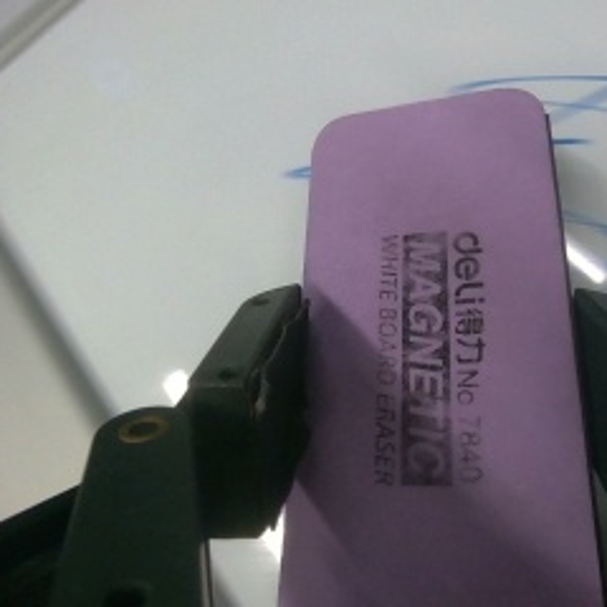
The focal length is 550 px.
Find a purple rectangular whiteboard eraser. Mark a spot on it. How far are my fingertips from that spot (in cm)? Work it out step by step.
Where the fingertips would meet: at (424, 335), depth ≈ 11.2 cm
Purple rectangular whiteboard eraser: at (438, 509), depth ≈ 7.8 cm
Forward = object depth − fingertip depth = 7.8 − 11.2 = -3.4 cm
Right of the fingertips ≈ -0.1 cm
Down from the fingertips ≈ 2.3 cm
Distance = √(forward² + right² + down²) = √((-3.4)² + (-0.1)² + 2.3²) = 4.1 cm
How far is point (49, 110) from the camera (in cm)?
19.8
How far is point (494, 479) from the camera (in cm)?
7.8
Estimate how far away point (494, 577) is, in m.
0.07
